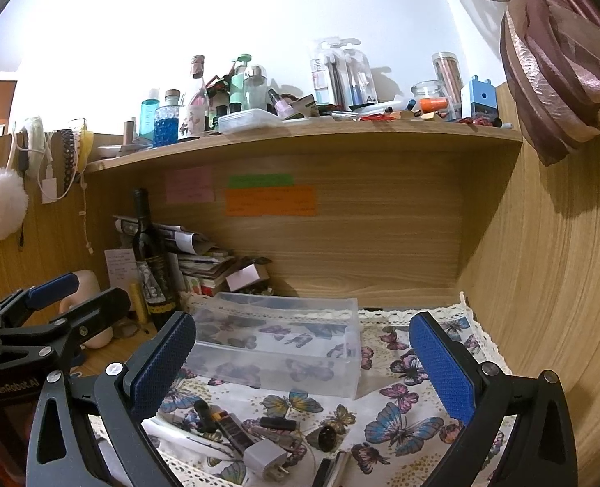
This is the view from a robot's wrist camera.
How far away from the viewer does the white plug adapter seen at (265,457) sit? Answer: 17.5 centimeters or so.
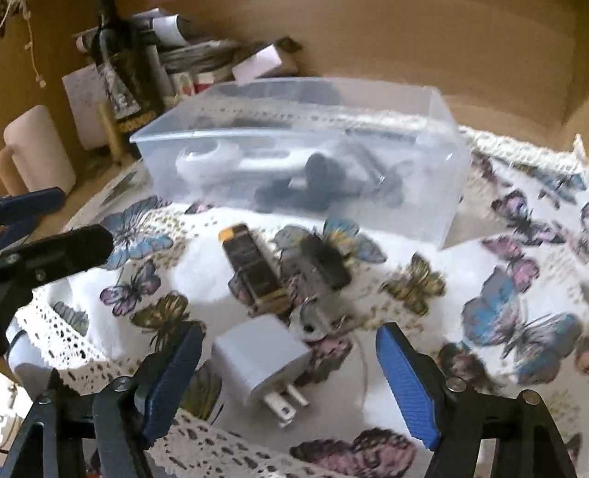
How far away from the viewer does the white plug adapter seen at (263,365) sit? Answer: 10.4 centimeters or so.
